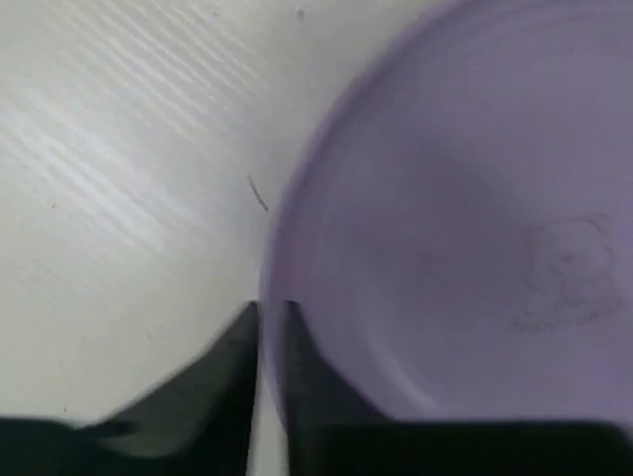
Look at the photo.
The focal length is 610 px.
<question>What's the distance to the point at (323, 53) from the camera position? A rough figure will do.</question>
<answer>I'd estimate 0.18 m.</answer>
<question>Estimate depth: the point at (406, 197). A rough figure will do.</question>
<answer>0.19 m.</answer>
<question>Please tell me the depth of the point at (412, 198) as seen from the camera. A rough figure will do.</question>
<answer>Around 0.19 m.</answer>
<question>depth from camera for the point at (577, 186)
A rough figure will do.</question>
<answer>That's 0.19 m.</answer>
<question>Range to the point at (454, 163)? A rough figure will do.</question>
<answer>Approximately 0.19 m.</answer>
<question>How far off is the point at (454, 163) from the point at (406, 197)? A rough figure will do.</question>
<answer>approx 0.02 m</answer>
